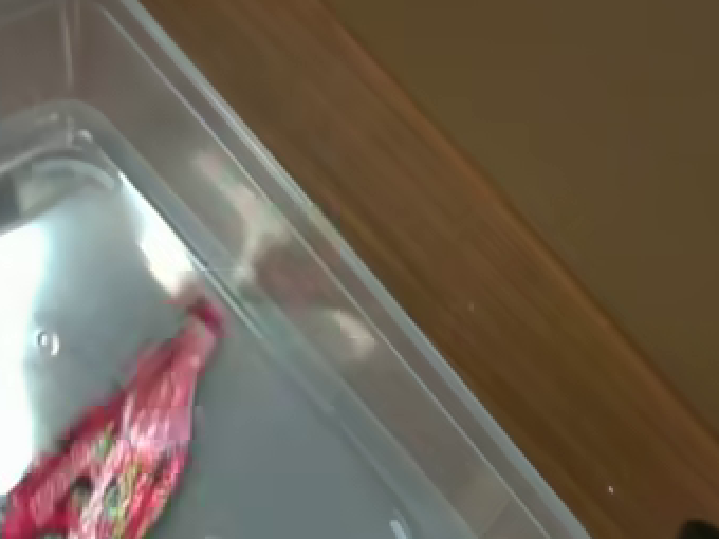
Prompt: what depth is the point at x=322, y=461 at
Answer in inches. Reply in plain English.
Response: The camera is separated from the point at x=322, y=461 by 13.0 inches.

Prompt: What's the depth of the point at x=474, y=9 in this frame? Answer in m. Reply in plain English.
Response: The camera is separated from the point at x=474, y=9 by 0.363 metres.

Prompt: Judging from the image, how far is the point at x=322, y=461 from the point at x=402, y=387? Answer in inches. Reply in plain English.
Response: In the real scene, the point at x=322, y=461 and the point at x=402, y=387 are separated by 2.8 inches, point to point.

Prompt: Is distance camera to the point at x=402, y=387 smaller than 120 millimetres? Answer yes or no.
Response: no

